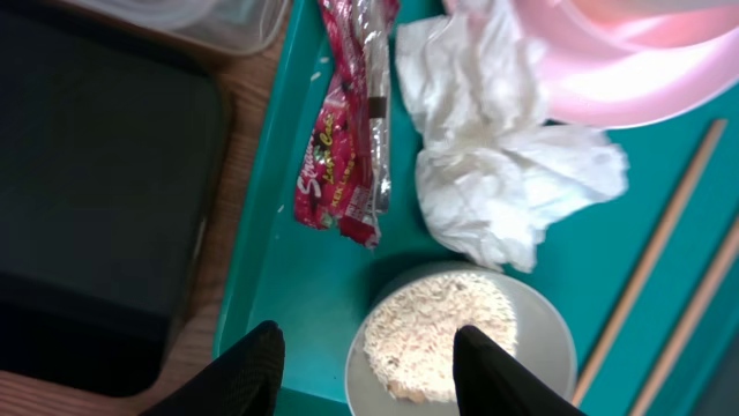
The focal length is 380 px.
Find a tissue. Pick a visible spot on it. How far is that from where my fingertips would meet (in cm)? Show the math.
Where the fingertips would meet: pixel (367, 342), depth ≈ 9.5 cm
Tissue: pixel (512, 172), depth ≈ 17.1 cm
Ahead = object depth - fingertip depth = 17.1 - 9.5 = 7.6 cm
Right of the fingertips ≈ 6.5 cm
Down from the fingertips ≈ -5.0 cm
Straight-line distance = √(ahead² + right² + down²) = √(7.6² + 6.5² + (-5.0)²) = 11.2 cm
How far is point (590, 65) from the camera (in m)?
0.187
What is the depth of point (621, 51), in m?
0.160
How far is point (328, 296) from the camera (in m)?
0.234
